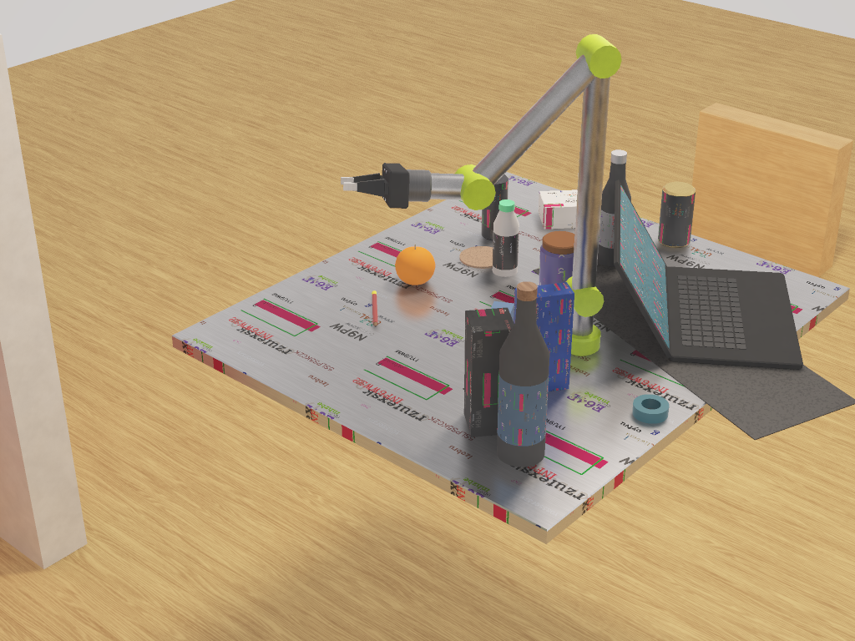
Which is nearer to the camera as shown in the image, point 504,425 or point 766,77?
point 504,425

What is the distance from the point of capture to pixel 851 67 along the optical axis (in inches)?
252.89

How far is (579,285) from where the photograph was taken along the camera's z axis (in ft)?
7.62

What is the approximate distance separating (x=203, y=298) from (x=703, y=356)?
97.29 inches

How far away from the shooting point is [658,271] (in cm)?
254.2

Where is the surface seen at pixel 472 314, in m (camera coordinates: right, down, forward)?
(0.070, -0.010, 2.111)

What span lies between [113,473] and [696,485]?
1576 mm

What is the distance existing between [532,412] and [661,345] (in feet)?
1.31

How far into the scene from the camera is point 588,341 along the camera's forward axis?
235.9 centimetres

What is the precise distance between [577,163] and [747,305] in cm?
300.6

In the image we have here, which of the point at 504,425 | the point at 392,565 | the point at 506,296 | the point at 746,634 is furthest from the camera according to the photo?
the point at 392,565

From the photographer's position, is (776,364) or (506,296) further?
(506,296)

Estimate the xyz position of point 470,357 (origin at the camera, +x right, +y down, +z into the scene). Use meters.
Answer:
(0.067, 0.058, 2.104)

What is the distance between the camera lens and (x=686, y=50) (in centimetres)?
664.2

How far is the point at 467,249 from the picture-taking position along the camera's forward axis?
2.73 m

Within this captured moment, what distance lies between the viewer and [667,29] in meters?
6.92

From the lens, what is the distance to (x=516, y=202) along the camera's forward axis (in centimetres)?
293.0
